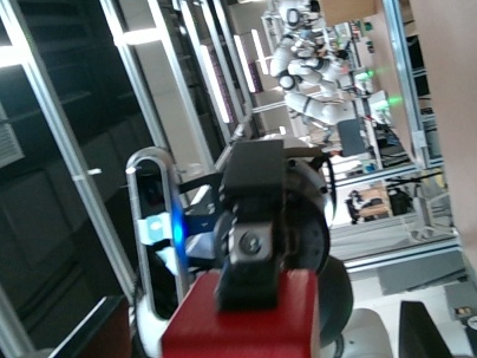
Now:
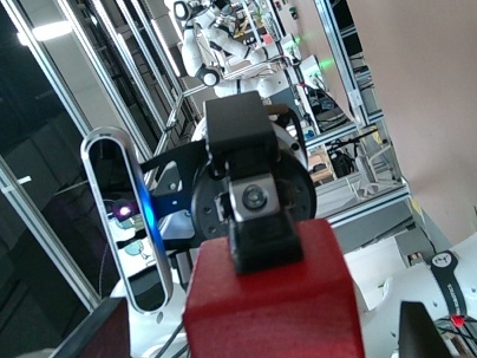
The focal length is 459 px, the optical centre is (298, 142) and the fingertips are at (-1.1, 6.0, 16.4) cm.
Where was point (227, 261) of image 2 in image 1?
[211, 297]
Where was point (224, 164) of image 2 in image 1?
[233, 207]
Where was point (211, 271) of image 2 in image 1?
[196, 303]
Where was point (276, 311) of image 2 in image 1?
[241, 353]
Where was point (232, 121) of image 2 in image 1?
[247, 168]
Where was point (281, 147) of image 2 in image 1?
[304, 191]
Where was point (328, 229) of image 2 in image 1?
[312, 283]
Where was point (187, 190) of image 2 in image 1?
[216, 215]
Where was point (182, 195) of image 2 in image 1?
[211, 219]
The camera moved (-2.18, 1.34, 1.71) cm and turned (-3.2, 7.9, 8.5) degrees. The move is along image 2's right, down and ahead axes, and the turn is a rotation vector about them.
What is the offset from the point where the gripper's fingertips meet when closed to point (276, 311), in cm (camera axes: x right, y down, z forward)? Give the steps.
Same point in image 1: (241, 353)
Lens distortion: small
With the camera's turn undone = (241, 353) rotated by (3.2, -7.9, -8.5) degrees = (208, 338)
Parallax in x = 208 − 276 = -68 px
Pixels from centre = 208 − 298 = -90 px
Depth = (focal length × move right − pixels from centre × move ahead) ÷ parallax = (459 × (-2.18) − (-90) × 1.71) ÷ (-68) = (-1000.62 − (-153.9)) ÷ (-68) = -846.72 ÷ (-68) = 12.5 cm
Right of the camera = (x − centre x) × depth ÷ focal length = (276 − 298) × 12.5 ÷ 459 = -0.6 cm
Down from the camera = (y − centre y) × depth ÷ focal length = (311 − 142) × 12.5 ÷ 459 = 4.6 cm
From the fingertips = (right, down, depth) − fingertips = (-0.6, 4.6, 12.5) − (-1.1, 6.0, 16.4) = (0.5, -1.4, -3.9) cm
Would closing now pinch that exact spot? no
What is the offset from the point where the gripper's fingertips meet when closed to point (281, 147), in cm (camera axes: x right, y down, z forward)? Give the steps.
Same point in image 1: (304, 191)
Lens distortion: small
With the camera's turn undone = (304, 191) rotated by (3.2, -7.9, -8.5) degrees = (246, 169)
Parallax in x = 246 − 281 = -35 px
Pixels from centre = 246 − 298 = -52 px
Depth = (focal length × move right − pixels from centre × move ahead) ÷ parallax = (459 × (-2.18) − (-52) × 1.71) ÷ (-35) = (-1000.62 − (-88.92)) ÷ (-35) = -911.7 ÷ (-35) = 26.0 cm
Right of the camera = (x − centre x) × depth ÷ focal length = (281 − 298) × 26.0 ÷ 459 = -1.0 cm
Down from the camera = (y − centre y) × depth ÷ focal length = (147 − 142) × 26.0 ÷ 459 = 0.3 cm
From the fingertips = (right, down, depth) − fingertips = (-1.0, 0.3, 26.0) − (-1.1, 6.0, 16.4) = (0.1, -5.7, 9.6) cm
Would closing now pinch that exact spot? no
